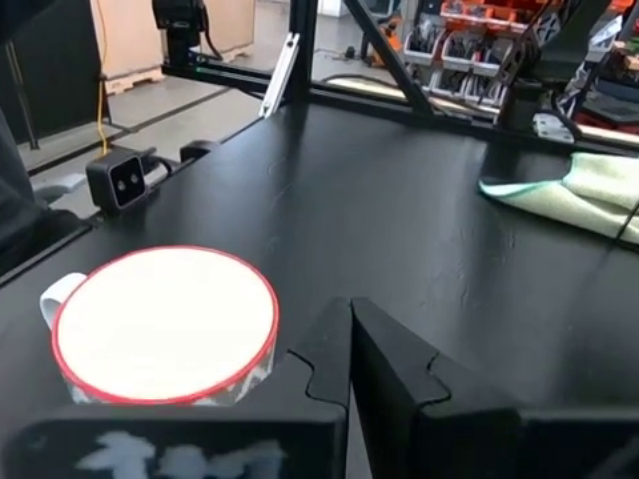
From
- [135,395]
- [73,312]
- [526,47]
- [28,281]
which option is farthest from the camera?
[526,47]

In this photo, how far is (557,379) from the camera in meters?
0.294

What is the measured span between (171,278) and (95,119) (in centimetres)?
297.2

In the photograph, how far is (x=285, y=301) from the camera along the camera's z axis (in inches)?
12.95

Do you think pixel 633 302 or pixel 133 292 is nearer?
pixel 133 292

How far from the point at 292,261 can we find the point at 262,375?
0.210m

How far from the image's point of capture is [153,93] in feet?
11.051

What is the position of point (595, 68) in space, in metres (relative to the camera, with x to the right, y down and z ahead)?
(1.262, -0.783, 1.992)

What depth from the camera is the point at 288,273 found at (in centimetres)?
35.6

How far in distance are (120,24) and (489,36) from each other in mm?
2387

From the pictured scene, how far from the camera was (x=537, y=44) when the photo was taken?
585 mm

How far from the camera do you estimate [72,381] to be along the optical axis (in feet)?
0.442

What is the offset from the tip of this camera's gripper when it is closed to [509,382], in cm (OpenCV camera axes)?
(11.9, 7.6, 17.9)

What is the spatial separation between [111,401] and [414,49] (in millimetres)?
2467

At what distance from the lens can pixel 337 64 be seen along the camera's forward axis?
13.743ft

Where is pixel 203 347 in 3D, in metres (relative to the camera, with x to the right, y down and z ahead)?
(-0.042, 0.039, 0.154)

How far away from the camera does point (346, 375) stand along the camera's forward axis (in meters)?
0.066

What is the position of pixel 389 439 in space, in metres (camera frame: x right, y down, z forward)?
(0.011, 0.033, 0.070)

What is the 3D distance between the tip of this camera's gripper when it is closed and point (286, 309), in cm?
21.6

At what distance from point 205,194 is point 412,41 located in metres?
2.176

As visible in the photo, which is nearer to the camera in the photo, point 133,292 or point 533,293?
point 133,292

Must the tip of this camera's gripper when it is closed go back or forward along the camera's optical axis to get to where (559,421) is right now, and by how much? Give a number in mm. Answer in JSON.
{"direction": "back", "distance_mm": 75}

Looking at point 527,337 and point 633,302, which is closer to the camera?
point 527,337

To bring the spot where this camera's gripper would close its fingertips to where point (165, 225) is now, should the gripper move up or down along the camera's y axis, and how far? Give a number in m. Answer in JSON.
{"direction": "up", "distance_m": 0.032}

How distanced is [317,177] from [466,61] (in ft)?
6.564

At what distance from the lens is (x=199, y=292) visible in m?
0.177

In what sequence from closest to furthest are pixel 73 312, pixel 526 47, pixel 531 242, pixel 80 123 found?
pixel 73 312 < pixel 531 242 < pixel 526 47 < pixel 80 123
